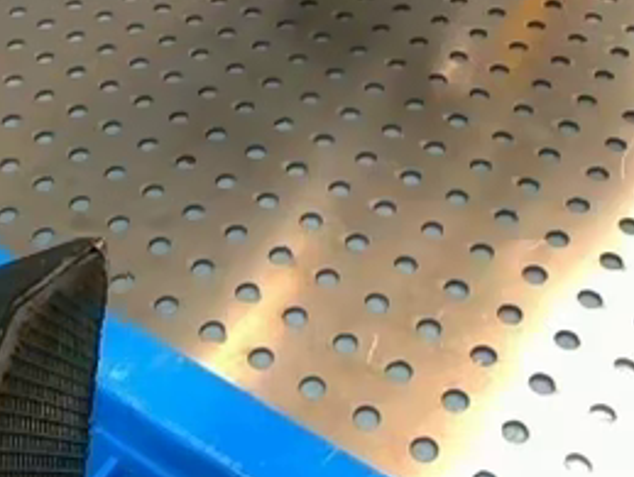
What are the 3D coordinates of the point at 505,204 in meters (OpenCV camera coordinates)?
(0.056, -0.011, 0.293)

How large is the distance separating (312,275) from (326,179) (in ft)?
0.129

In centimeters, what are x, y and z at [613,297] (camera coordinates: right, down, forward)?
(8.1, 1.6, 27.0)

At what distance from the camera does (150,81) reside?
33.5 cm

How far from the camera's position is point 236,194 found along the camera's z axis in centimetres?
29.6

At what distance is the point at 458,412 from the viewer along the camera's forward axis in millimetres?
244

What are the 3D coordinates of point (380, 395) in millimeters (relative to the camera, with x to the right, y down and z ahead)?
(15, 39, 246)

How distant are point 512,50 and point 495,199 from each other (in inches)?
3.18

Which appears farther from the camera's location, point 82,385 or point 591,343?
point 591,343

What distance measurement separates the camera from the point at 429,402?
0.246 metres

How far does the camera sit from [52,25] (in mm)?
361

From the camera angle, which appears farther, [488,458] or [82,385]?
[488,458]

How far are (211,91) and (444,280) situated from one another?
4.44 inches

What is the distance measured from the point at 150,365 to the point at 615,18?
0.254m

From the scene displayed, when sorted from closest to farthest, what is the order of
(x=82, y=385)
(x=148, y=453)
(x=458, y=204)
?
(x=82, y=385), (x=148, y=453), (x=458, y=204)

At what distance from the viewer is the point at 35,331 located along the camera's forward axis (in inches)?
3.32

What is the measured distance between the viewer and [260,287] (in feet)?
0.886

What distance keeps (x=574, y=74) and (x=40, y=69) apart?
0.190m

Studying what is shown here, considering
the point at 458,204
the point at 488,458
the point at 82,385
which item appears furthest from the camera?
the point at 458,204

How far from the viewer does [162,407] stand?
17.1 centimetres

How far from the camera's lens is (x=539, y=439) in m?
0.241

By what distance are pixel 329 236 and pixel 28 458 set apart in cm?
20.6

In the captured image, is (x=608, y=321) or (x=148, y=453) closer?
(x=148, y=453)
